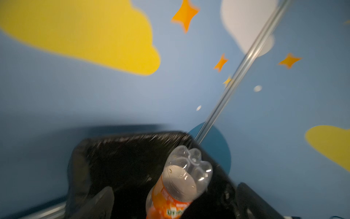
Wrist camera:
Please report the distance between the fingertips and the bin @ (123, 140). 8.1 inches
